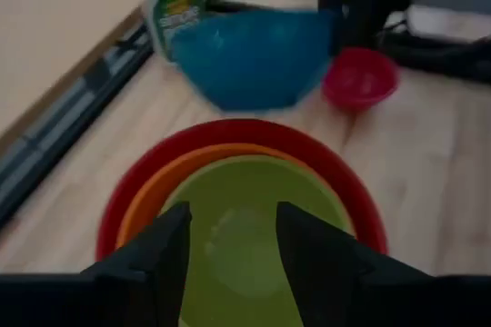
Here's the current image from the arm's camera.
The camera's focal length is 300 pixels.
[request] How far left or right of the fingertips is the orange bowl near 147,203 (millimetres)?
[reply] left: 79 millimetres
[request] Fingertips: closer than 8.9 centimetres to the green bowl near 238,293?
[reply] nope
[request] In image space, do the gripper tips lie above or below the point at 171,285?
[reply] above
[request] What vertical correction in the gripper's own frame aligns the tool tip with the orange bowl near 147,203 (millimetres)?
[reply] down: 86 millimetres
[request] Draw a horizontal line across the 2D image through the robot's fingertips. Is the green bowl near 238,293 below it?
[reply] yep
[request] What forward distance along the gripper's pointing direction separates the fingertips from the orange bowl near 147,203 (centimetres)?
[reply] about 17.8 centimetres
